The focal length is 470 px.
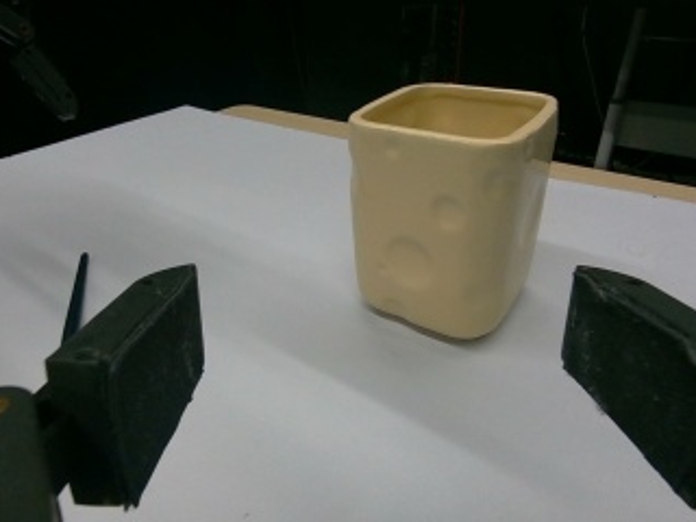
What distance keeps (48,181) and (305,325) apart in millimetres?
355

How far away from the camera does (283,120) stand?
0.668m

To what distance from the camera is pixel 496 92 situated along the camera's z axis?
24.6 cm

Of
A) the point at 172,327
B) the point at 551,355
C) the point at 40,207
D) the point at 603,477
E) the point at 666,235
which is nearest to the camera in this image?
the point at 172,327

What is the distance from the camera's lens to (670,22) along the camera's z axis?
1.393 meters

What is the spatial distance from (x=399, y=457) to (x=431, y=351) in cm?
6.5

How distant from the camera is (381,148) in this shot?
20.9 cm

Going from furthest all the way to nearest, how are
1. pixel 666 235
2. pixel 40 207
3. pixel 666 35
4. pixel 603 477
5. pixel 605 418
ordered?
pixel 666 35
pixel 40 207
pixel 666 235
pixel 605 418
pixel 603 477

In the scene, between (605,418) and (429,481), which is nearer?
(429,481)

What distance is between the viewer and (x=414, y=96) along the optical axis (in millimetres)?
261

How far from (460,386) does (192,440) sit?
12.5 cm

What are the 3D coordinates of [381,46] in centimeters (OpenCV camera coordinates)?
(11.2, -71.5, 157.1)

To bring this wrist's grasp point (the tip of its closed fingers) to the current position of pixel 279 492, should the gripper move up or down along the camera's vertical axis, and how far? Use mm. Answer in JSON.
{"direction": "down", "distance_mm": 83}

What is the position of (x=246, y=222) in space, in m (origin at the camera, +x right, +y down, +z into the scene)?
(-0.080, -0.030, 0.372)

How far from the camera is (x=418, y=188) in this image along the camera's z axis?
0.207 metres

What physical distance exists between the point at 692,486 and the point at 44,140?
56.70 inches

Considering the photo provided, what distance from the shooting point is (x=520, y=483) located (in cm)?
18.4

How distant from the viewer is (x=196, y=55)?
1.521 metres

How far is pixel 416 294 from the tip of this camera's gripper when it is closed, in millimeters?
130

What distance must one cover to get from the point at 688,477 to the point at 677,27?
1766 mm

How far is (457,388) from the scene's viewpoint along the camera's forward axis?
225 mm

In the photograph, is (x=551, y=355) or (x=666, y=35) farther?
(x=666, y=35)

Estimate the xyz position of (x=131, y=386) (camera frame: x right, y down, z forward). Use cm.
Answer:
(-3.3, 1.9, 7.0)

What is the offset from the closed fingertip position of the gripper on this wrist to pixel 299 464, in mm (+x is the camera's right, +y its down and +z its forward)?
(-27, 76, 83)

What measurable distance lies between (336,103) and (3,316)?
1580 millimetres

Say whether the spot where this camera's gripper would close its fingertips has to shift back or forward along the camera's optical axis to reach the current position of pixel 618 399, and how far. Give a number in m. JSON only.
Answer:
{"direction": "back", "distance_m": 0.031}
